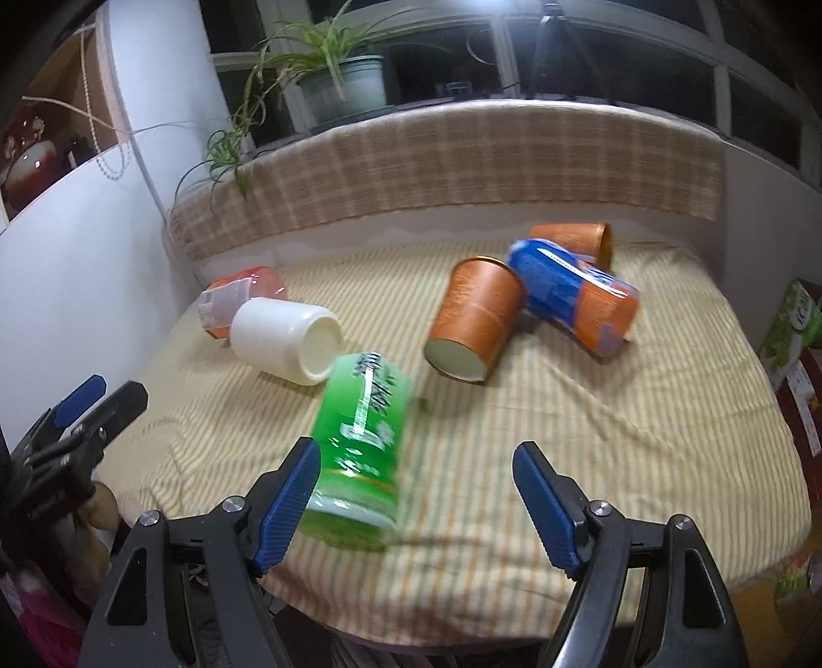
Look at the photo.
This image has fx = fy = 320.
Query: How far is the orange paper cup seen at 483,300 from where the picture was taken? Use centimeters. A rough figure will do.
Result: 23
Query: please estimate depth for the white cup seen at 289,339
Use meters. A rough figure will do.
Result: 0.24
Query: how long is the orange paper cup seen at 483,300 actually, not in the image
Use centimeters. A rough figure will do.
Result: 10
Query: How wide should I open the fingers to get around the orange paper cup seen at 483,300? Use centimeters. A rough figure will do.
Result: 6
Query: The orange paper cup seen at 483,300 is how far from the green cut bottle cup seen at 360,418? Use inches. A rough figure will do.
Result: 5
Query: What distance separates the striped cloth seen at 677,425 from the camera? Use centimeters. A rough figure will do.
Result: 17
